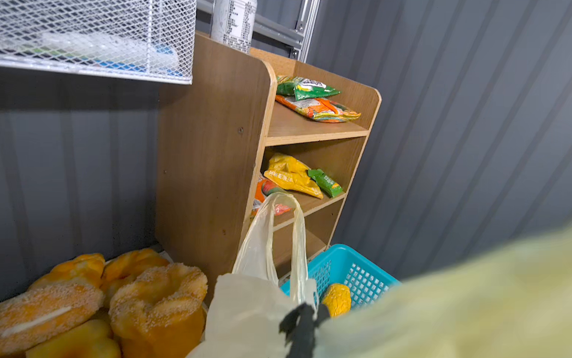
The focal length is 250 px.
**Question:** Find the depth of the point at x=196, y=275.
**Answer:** 40cm.

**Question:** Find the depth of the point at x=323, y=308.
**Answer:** 9cm.

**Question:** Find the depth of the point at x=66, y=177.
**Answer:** 41cm.

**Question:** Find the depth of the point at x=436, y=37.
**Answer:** 49cm.

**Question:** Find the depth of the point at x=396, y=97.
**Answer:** 56cm.

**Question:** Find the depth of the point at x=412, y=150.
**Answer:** 57cm.

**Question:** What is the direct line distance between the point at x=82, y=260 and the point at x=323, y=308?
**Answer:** 51cm.

